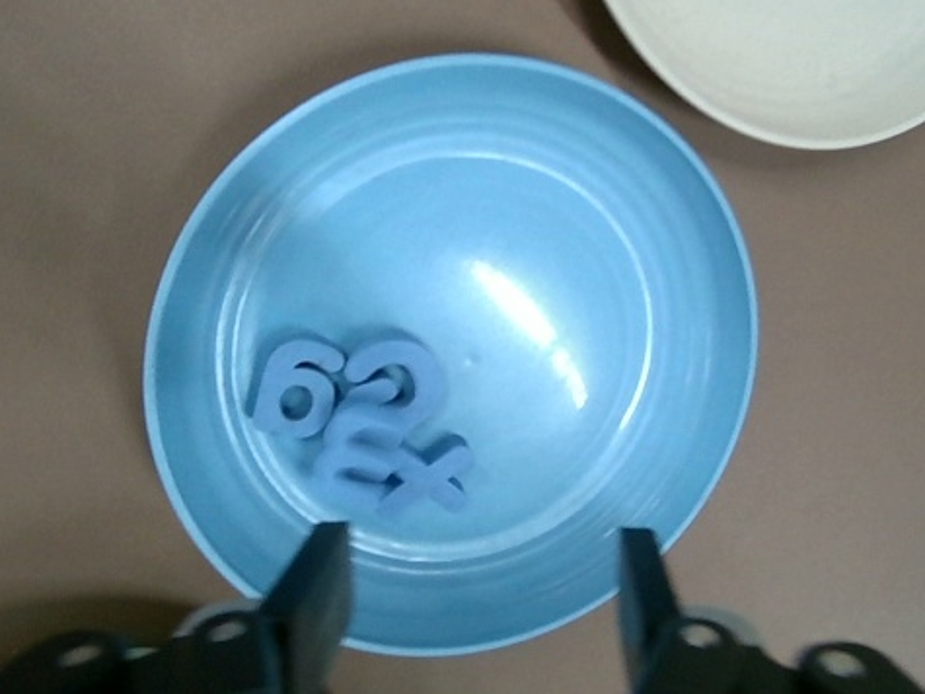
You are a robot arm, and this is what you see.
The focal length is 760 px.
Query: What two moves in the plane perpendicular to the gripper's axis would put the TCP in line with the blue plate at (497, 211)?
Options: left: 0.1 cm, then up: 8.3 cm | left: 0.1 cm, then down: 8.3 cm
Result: left: 0.1 cm, then up: 8.3 cm
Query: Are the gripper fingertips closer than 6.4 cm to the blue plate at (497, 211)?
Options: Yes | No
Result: No
